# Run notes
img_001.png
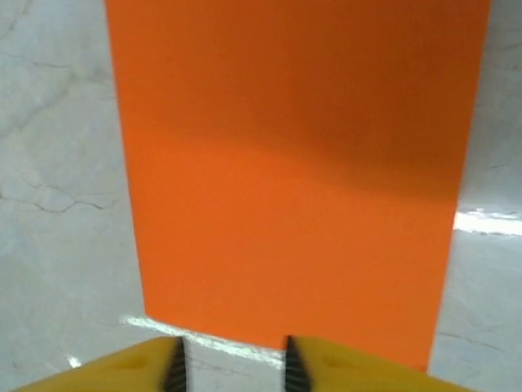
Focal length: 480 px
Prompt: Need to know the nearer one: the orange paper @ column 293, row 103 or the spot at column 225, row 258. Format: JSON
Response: {"value": "orange paper @ column 293, row 103"}

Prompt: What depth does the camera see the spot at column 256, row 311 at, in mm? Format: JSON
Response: {"value_mm": 164}

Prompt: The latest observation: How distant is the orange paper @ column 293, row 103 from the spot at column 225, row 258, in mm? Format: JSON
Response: {"value_mm": 58}

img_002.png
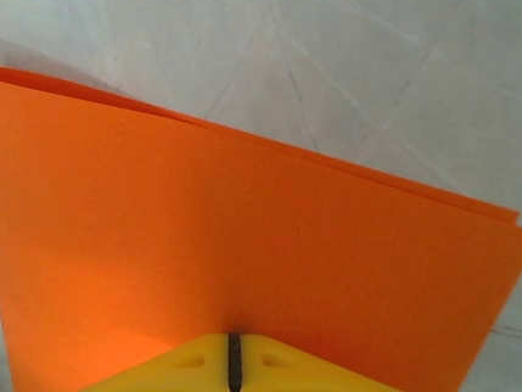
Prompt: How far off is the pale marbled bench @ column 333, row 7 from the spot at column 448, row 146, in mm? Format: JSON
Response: {"value_mm": 23}

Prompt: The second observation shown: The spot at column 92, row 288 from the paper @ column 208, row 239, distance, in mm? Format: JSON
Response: {"value_mm": 33}

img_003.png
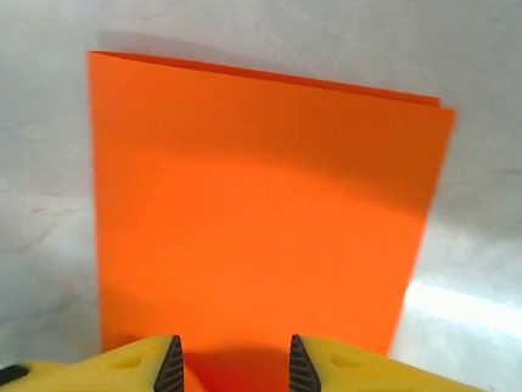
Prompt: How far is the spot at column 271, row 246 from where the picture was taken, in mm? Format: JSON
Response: {"value_mm": 140}

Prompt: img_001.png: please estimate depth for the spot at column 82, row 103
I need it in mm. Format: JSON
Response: {"value_mm": 154}

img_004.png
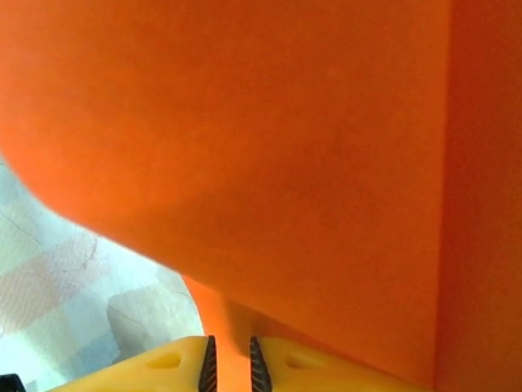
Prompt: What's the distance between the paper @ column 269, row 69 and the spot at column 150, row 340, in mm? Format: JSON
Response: {"value_mm": 90}

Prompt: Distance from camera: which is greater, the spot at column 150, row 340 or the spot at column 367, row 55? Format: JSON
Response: {"value": "spot at column 150, row 340"}

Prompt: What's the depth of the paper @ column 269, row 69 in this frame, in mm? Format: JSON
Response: {"value_mm": 64}

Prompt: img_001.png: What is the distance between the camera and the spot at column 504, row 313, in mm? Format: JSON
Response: {"value_mm": 134}

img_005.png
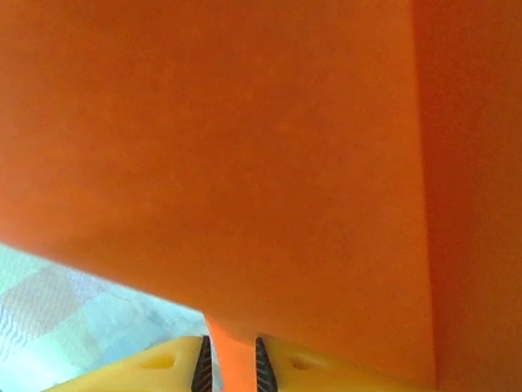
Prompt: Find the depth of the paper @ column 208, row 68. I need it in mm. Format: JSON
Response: {"value_mm": 69}

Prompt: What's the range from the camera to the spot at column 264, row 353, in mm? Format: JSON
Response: {"value_mm": 84}

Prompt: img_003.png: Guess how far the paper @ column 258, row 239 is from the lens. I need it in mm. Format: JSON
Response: {"value_mm": 140}

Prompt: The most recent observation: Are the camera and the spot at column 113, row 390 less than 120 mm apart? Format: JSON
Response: {"value": true}

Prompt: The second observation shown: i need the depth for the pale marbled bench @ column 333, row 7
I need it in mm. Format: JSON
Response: {"value_mm": 61}

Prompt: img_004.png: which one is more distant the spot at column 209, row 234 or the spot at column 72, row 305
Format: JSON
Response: {"value": "spot at column 72, row 305"}

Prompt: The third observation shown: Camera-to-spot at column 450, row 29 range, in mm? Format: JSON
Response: {"value_mm": 106}

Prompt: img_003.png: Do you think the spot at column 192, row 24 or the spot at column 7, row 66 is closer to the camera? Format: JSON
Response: {"value": "spot at column 192, row 24"}

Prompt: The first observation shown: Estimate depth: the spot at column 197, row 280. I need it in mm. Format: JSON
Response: {"value_mm": 168}

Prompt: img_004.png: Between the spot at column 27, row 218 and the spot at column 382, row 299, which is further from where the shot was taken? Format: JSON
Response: {"value": "spot at column 27, row 218"}

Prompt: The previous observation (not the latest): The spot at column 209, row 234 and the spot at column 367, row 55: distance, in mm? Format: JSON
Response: {"value_mm": 46}

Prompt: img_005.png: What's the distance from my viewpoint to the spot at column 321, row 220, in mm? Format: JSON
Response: {"value_mm": 71}

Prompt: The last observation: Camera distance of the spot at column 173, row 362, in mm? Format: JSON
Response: {"value_mm": 79}

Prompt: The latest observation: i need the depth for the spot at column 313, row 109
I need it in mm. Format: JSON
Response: {"value_mm": 63}

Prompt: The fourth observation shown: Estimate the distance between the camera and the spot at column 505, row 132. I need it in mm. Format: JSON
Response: {"value_mm": 49}

